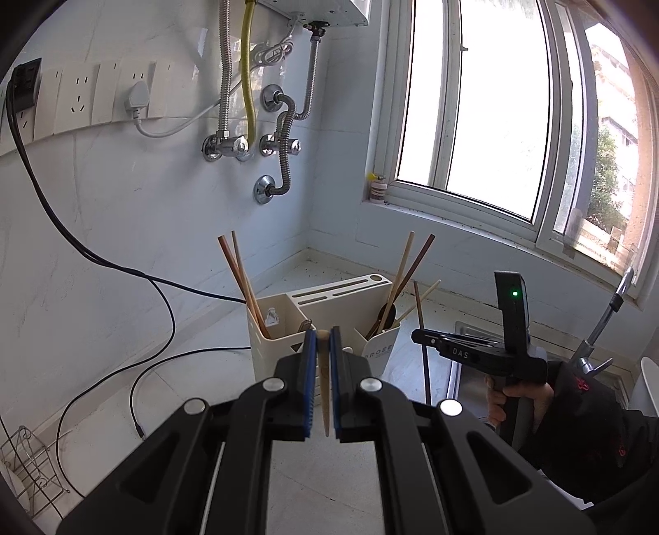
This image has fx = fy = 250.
What's the range from the camera to the surface at (178, 229)? No need to be exact. Reply in plain English.
Answer:
I'd say 14 inches.
The surface at (140, 163) — depth? No need to be exact. Reply in plain English.
Answer:
10 inches, roughly.
Please tell me the depth of the surface at (408, 275) as seen from the camera. No need to be exact. Reply in plain English.
Answer:
Maybe 15 inches.
is the surface at (129, 285) closer than 30 inches to the camera
(Y/N)
Answer:
Y.
What is the Euclidean distance between the surface at (347, 166) and the surface at (140, 163)? No need to be exact. Reply in plain English.
Answer:
The distance is about 20 inches.
Would you say the surface at (347, 166) sits under 50 inches away from the camera? (Y/N)
Answer:
Y.
